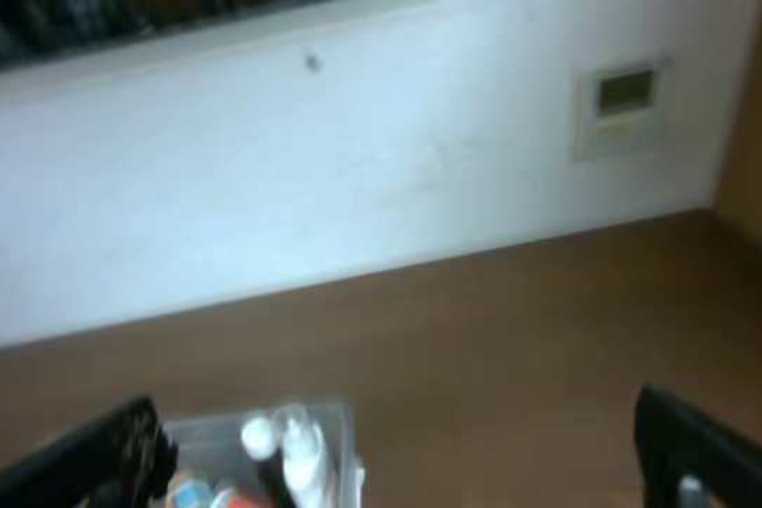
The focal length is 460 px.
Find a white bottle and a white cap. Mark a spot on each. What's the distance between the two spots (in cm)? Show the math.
White bottle: pixel (308, 470), depth ≈ 37.7 cm
White cap: pixel (258, 435), depth ≈ 39.8 cm
Difference in the image plane ≈ 5.1 cm
Depth difference = 39.8 - 37.7 = 2.1 cm
Distance = √(difference in the image plane² + depth difference²) = √(5.1² + 2.1²) = 5.5 cm
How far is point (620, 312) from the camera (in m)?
0.592
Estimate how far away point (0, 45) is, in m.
0.544
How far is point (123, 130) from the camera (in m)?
0.608
